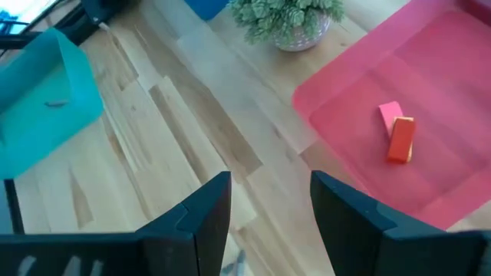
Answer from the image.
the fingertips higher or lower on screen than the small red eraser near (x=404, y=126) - Lower
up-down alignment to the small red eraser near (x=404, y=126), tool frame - Down: 0.026m
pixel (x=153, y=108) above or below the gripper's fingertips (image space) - Above
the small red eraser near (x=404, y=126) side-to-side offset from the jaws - Right: 0.157m
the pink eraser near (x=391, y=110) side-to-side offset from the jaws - Right: 0.159m
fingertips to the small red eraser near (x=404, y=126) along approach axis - 0.163m
